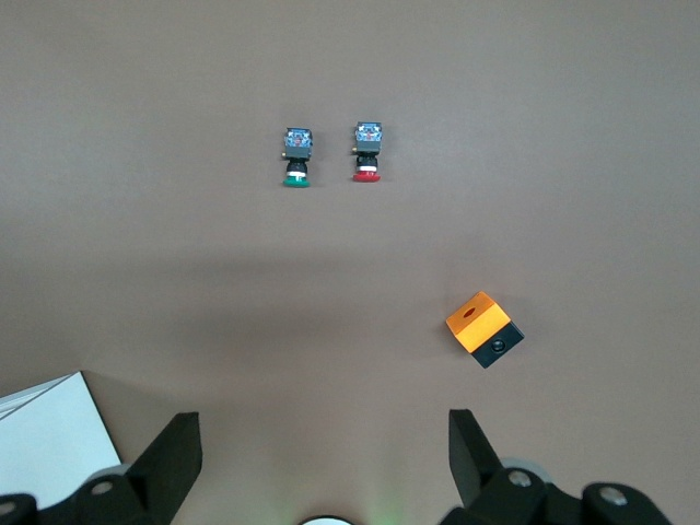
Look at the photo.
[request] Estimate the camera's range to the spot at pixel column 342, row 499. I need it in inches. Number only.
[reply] 27.9
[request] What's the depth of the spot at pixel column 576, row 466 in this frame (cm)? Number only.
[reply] 68.6
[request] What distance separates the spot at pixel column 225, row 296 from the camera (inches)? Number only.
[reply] 25.7
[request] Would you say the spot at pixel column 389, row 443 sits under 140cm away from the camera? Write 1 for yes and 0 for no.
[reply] 1
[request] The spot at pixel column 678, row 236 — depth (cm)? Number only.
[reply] 61.8
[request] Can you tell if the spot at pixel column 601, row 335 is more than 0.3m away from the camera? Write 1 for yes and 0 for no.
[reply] 1
